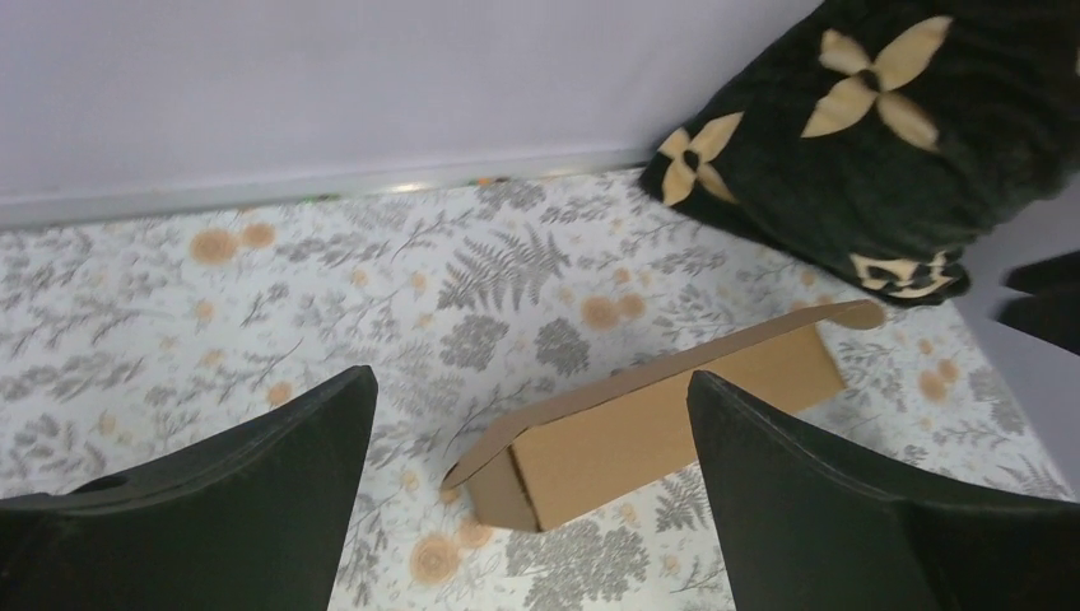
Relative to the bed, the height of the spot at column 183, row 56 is 6.1 inches.
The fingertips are 14.5 inches off the bed.
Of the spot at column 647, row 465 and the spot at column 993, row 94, the spot at column 647, row 465 is lower.
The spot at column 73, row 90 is 5.0 inches above the bed.
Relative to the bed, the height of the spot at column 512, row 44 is 6.4 inches.
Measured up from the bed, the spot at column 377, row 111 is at 3.4 inches.
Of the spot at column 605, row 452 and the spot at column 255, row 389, the spot at column 605, row 452 is higher.
